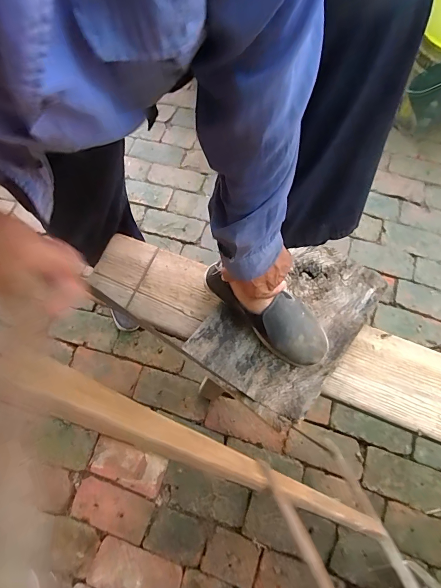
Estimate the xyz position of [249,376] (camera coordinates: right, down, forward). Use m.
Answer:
(0.051, 0.145, 0.606)

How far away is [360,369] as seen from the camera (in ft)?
2.101

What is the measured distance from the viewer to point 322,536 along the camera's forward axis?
0.951m

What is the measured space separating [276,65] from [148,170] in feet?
4.243

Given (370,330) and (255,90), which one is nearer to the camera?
(255,90)

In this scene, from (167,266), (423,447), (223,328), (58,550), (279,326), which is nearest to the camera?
(279,326)

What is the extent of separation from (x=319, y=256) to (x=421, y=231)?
91.3 centimetres

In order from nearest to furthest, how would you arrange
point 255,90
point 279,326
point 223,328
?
point 255,90 < point 279,326 < point 223,328

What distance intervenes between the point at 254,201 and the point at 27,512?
1.047 feet

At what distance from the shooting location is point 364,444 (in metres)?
1.049

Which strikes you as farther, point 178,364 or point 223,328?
point 178,364

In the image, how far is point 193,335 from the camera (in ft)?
2.073

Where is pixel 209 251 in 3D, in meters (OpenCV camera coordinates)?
(-0.041, -0.156, 1.282)

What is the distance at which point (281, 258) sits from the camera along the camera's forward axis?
50.1cm

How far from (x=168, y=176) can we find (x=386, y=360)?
1130 mm

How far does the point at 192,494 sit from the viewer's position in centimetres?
99.0

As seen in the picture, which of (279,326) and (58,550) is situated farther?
(58,550)

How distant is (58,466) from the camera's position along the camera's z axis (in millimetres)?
1030

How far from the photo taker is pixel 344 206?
0.451 m

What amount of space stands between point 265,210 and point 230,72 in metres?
0.135

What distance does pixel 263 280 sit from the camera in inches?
19.69

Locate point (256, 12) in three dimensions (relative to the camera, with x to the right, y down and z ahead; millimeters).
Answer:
(23, -183, 225)

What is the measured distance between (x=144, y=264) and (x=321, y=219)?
39.4cm
